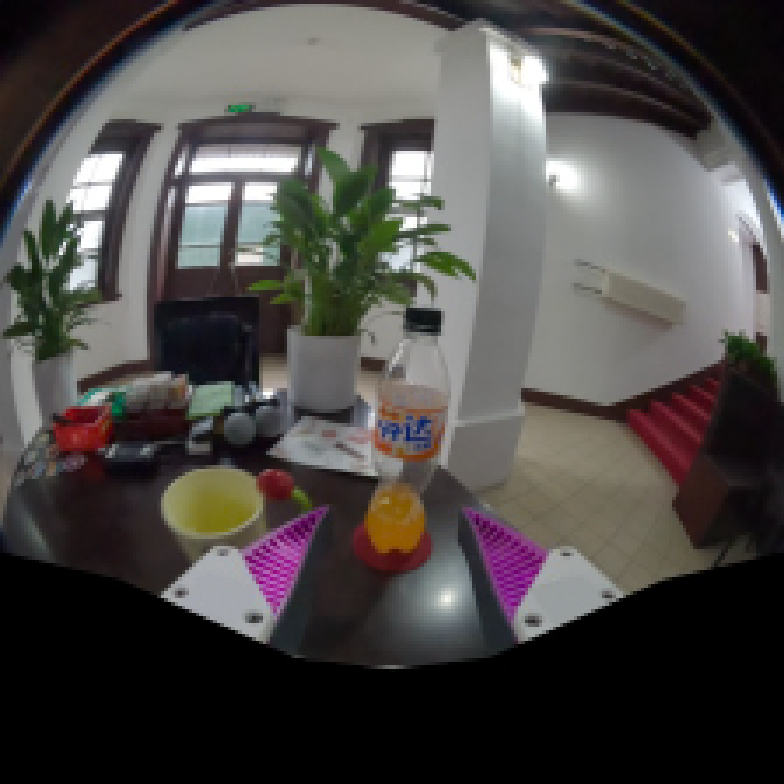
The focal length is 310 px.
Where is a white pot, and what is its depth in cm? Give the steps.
Pixel: (323, 372)
Endpoints: (288, 369), (355, 369)
Span in pixels = 355 - 288 = 67 px
Real span ≈ 13.4 cm
Depth = focal length · real span / span in pixels = 310 · 13.4 / 67 = 62.0 cm
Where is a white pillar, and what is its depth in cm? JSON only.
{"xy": [488, 141], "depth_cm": 87.3}
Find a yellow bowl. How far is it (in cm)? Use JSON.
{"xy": [204, 509], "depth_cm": 23.2}
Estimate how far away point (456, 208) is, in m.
1.104
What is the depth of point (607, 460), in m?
1.875
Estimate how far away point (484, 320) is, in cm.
115.4
